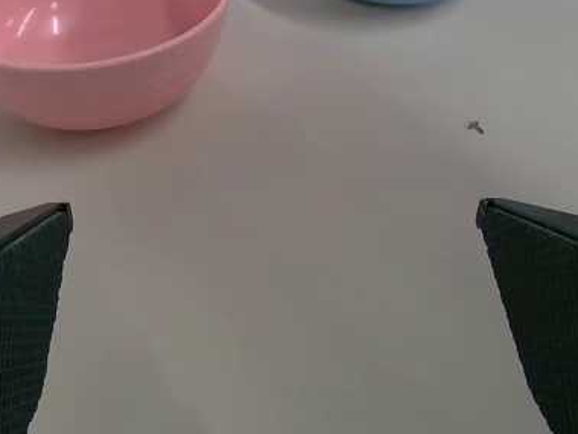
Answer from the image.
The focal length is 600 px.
> Could you estimate how far the spot at (x=41, y=191) is from the camera (centimeters)? Digits only.
23.9
> Please estimate how far the spot at (x=294, y=20) lies from the spot at (x=469, y=156). Report lengths in centimeters. Digits only.
13.4
> Hey, which is nearer the camera, the spot at (x=294, y=20) or the spot at (x=469, y=156)?
spot at (x=469, y=156)
> how about the spot at (x=304, y=101), is it farther than 50 centimetres from the camera
Write 1 for yes and 0 for no.
0
> 60 centimetres: is the spot at (x=12, y=6) farther than that from the camera? Write 1 for yes and 0 for no.
0
> 20 centimetres — is the spot at (x=508, y=146) closer than that to the camera? Write 1 for yes and 0 for no.
0
> How far off is the spot at (x=41, y=191) from the spot at (x=304, y=101) (centimeters)? Digits only.
12.8
> depth of the spot at (x=449, y=174)
Report lengths in centimeters. Digits only.
25.8
